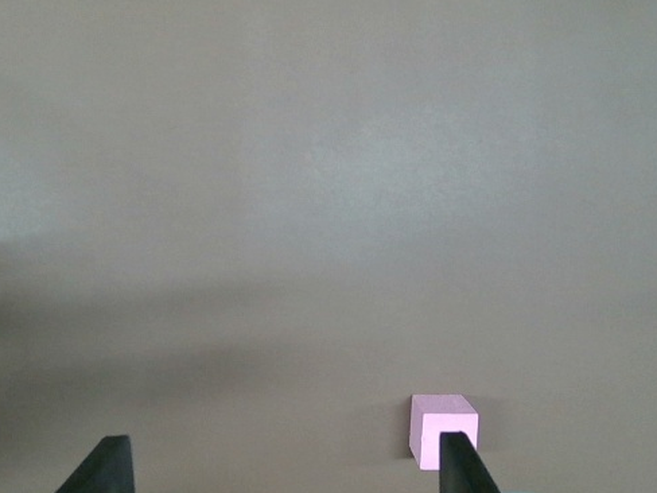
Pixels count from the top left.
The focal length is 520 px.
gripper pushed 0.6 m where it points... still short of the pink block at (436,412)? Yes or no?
no
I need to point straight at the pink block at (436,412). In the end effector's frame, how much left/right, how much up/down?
0.136 m right and 0.158 m down
